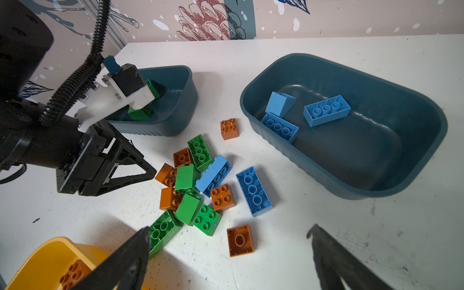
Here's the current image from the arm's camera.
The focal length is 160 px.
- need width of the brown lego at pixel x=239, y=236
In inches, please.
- Somewhere near 1.2 inches.
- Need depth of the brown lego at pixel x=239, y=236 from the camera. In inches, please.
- I'd say 8.8 inches.
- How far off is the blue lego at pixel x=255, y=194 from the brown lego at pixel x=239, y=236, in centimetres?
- roughly 5.8 centimetres
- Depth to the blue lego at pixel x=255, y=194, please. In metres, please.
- That's 0.249 metres.
